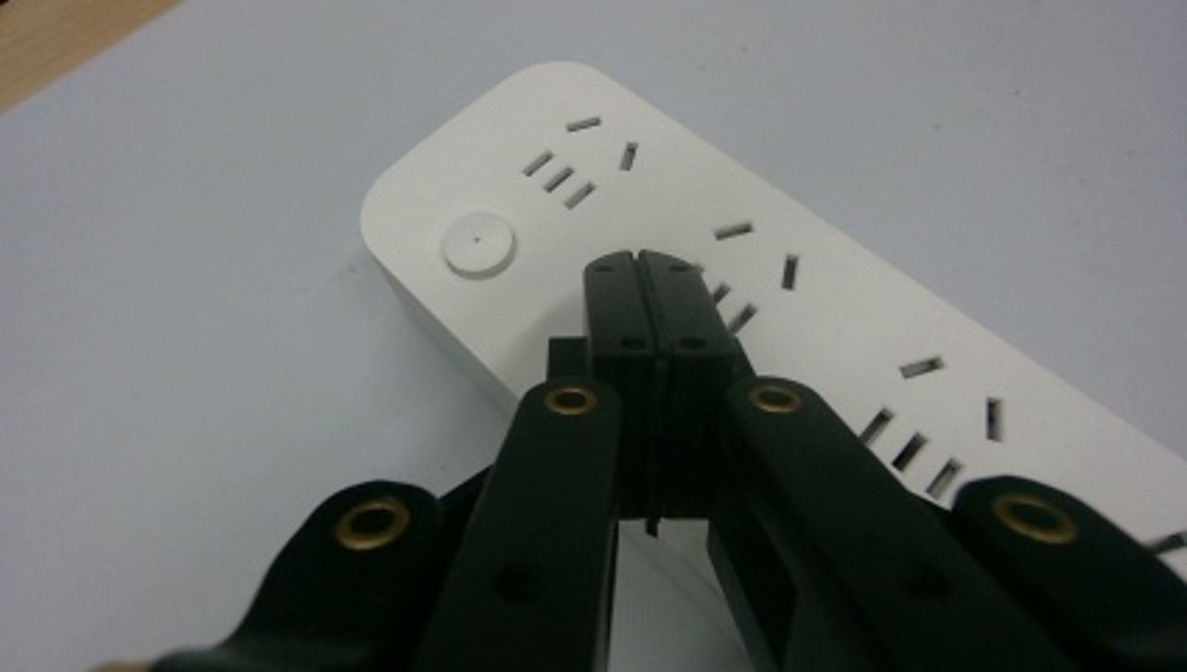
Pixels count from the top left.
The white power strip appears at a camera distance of 130 mm.
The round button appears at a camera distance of 122 mm.
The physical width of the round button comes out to 14 mm.
